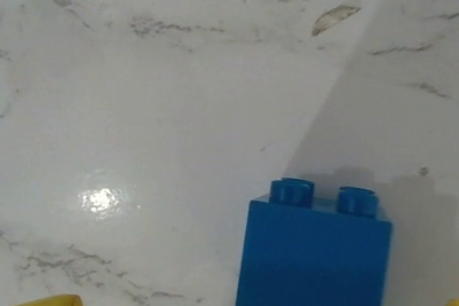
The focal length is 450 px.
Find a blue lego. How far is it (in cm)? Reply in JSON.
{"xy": [314, 258], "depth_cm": 9.7}
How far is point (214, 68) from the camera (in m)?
0.136
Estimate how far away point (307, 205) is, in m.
0.103
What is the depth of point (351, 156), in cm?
12.8
